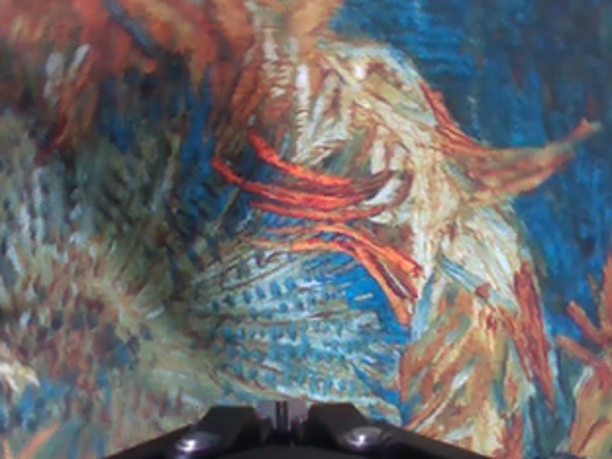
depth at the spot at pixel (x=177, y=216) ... 416 millimetres
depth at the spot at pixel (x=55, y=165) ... 412 millimetres
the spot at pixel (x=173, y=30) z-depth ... 413 millimetres
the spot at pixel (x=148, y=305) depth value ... 416 millimetres
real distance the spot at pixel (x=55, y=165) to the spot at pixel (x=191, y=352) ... 108 millimetres
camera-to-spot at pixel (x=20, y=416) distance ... 420 millimetres
